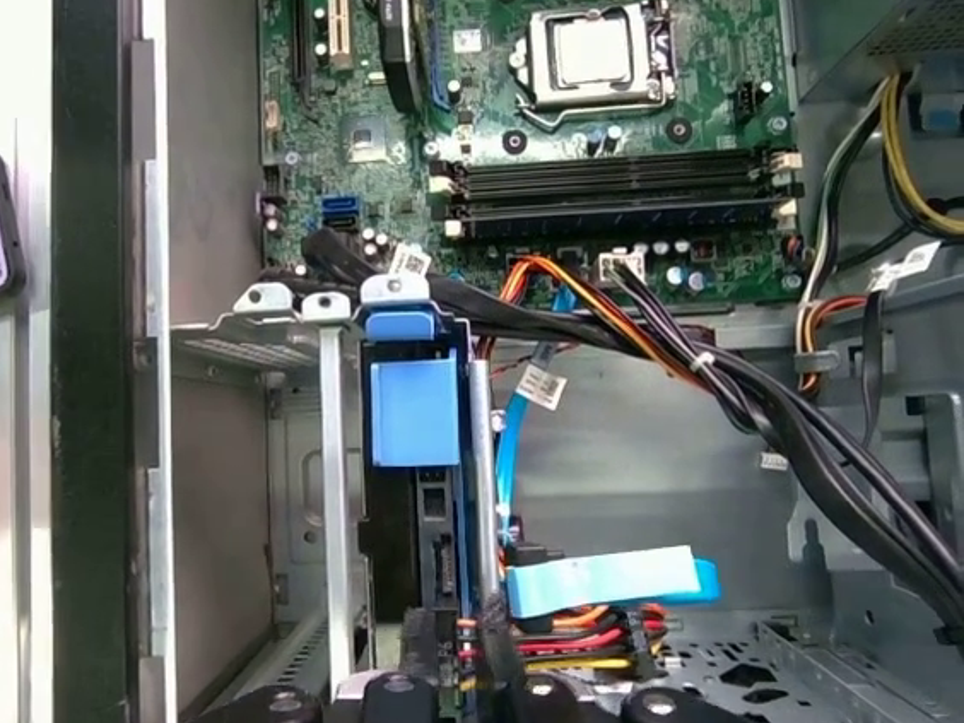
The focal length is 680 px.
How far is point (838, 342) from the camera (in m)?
0.271
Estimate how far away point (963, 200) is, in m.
0.304
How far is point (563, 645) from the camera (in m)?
0.162
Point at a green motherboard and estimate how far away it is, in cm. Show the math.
Location: (335, 134)
Edge pixels: (264, 130), (792, 130)
Apparent size = 792 - 264 = 528 px
True size ≈ 24.4 cm
Distance = focal length * true size / apparent size = 680 * 24.4 / 528 = 31.4 cm
